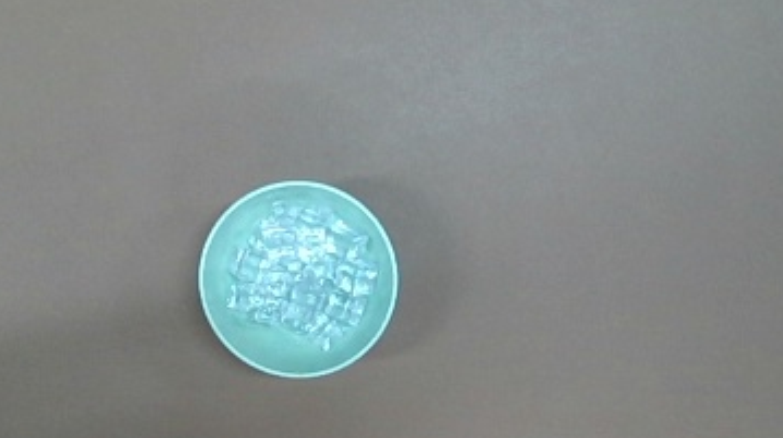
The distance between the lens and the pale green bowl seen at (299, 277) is 59.5 cm.
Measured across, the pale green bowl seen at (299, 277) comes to 13.9 cm.
